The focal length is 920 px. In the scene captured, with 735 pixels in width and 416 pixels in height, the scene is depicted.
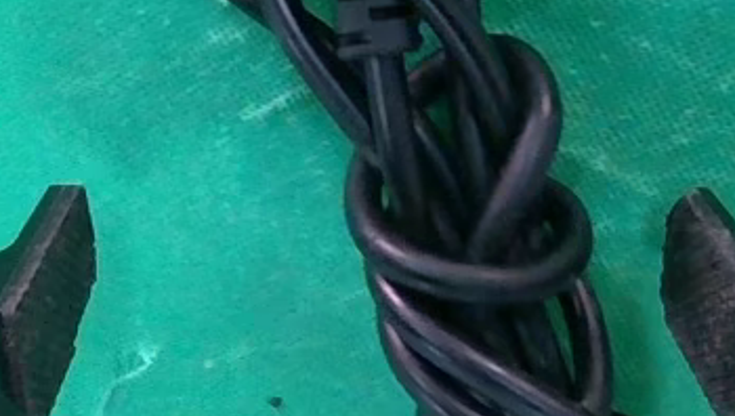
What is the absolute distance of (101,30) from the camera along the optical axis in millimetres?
168

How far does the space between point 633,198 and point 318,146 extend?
60 mm

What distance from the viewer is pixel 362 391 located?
0.183 m

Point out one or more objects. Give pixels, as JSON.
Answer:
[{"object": "power cord", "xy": [465, 209]}]

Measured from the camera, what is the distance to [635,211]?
17.4 cm

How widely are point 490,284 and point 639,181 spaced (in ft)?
0.171

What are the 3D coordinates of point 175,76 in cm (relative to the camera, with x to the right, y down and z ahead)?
(-3.6, -2.5, 17.0)

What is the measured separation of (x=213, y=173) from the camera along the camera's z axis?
0.174m

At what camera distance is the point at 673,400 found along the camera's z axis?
18.5cm

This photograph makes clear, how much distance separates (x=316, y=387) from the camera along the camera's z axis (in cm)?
18.3

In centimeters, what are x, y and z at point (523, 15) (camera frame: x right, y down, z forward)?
(2.8, -3.5, 16.6)

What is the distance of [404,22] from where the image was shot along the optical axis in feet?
0.447

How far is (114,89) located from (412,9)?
65 millimetres

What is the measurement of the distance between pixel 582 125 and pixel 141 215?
86 millimetres

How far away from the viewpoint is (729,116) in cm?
16.9
